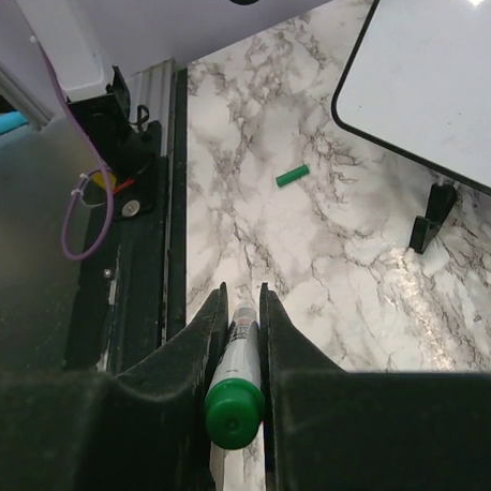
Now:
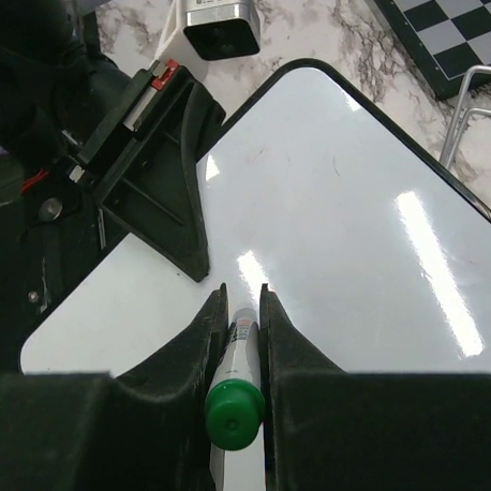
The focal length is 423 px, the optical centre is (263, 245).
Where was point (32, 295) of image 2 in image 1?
[107, 271]
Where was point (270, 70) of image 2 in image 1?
[319, 104]
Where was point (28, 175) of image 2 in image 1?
[118, 183]
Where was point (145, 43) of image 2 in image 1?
[221, 87]
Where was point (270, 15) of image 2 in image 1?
[324, 63]
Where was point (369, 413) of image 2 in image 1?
on the gripper
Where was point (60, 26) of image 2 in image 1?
moved
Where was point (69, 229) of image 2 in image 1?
[142, 224]
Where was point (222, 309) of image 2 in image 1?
on the gripper
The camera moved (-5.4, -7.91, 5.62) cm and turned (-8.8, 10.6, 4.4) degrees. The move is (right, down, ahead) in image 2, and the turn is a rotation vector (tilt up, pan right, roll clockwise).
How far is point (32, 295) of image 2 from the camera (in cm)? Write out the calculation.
Match in image 1: (107, 271)
Lens distortion: small
Corrected for the turn = (107, 271) rotated by (8.8, -10.6, -4.4) degrees = (11, 221)
Shift in y = 221 − 295 = -74 px
Pixels from centre = 221 − 245 = -24 px
Depth = (focal length × move down − pixels from centre × move ahead) ÷ shift = (423 × (-7.91) − (-24) × 5.62) ÷ (-74) = (-3345.93 − (-134.88)) ÷ (-74) = -3211.05 ÷ (-74) = 43.4 cm
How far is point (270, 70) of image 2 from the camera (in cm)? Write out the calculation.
Match in image 1: (319, 104)
Lens distortion: small
Corrected for the turn = (319, 104) rotated by (8.8, -10.6, -4.4) degrees = (227, 27)
Shift in x = 227 − 270 = -43 px
Pixels from centre = 227 − 263 = -36 px
Depth = (focal length × move right − pixels from centre × move ahead) ÷ shift = (423 × (-5.4) − (-36) × 5.62) ÷ (-43) = (-2284.2 − (-202.32)) ÷ (-43) = -2081.88 ÷ (-43) = 48.4 cm
